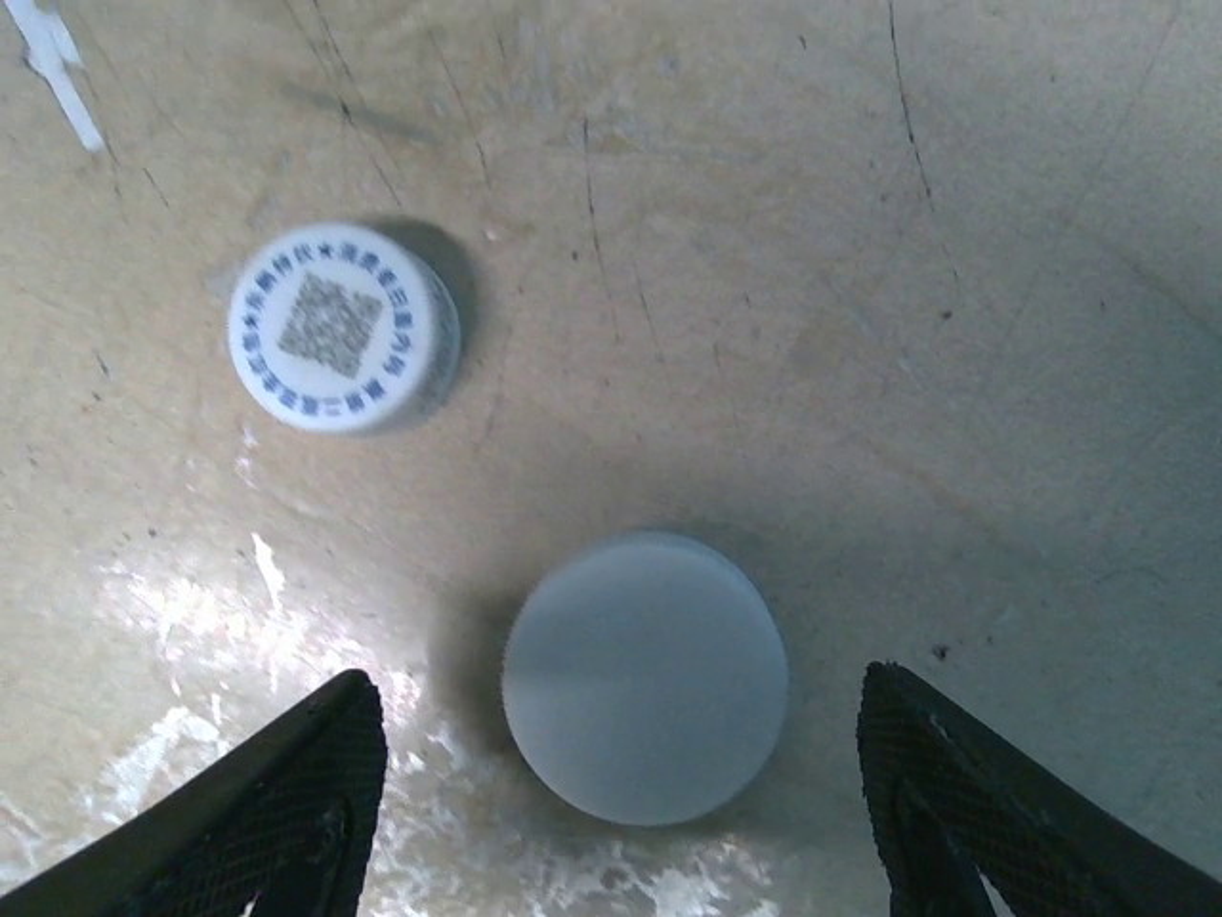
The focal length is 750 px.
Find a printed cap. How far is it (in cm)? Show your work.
Pixel: (342, 329)
Endpoints: (230, 328), (459, 328)
Size in the image = 459 - 230 = 229 px
Physical size ≈ 3.1 cm
Distance from the camera = focal length * physical size / size in the image = 750 * 3.1 / 229 = 10.2 cm
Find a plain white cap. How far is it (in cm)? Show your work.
Pixel: (646, 677)
Endpoints: (567, 564), (726, 803)
Size in the image = sqrt((726 - 567)^2 + (803 - 564)^2) = 287 px
Physical size ≈ 3.9 cm
Distance from the camera = focal length * physical size / size in the image = 750 * 3.9 / 287 = 10.2 cm
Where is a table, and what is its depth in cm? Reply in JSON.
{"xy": [917, 289], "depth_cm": 11.1}
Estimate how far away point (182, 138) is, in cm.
11.4
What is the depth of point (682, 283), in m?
0.112
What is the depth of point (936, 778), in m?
0.073
